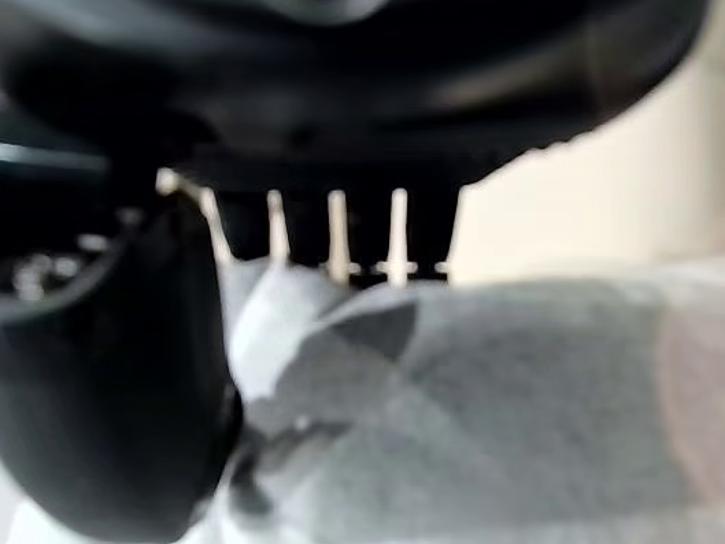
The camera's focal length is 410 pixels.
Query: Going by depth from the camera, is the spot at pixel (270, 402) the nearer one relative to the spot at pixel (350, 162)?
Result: No
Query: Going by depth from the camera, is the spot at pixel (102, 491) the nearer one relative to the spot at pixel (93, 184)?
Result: No
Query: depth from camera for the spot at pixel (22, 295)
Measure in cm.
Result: About 6.3 cm
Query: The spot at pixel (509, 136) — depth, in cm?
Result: About 6.7 cm
